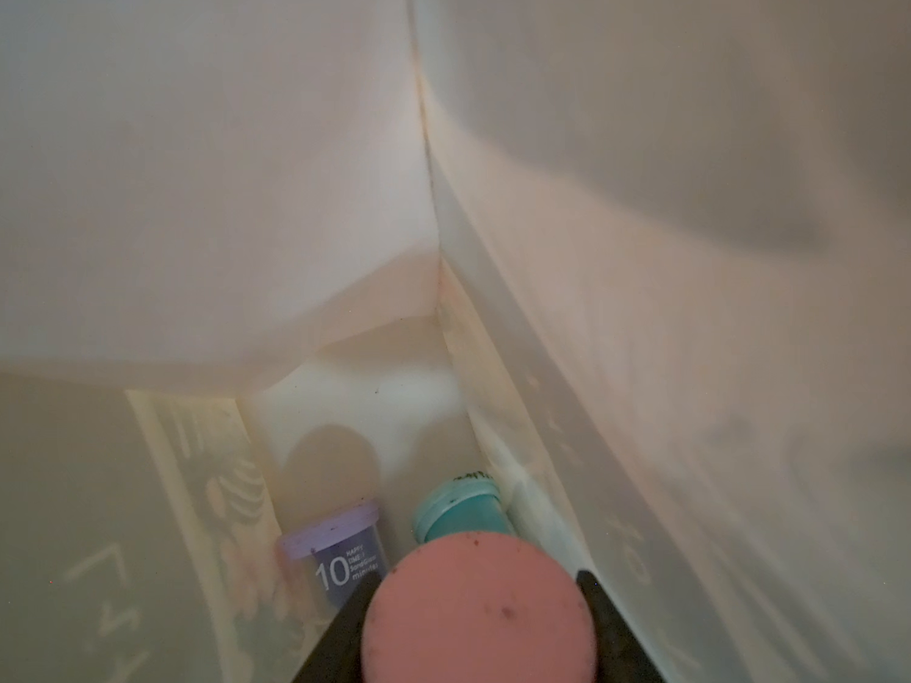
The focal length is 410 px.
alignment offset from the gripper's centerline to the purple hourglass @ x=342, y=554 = 6.0 cm left, 6.2 cm down
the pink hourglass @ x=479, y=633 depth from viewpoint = 7.1 cm
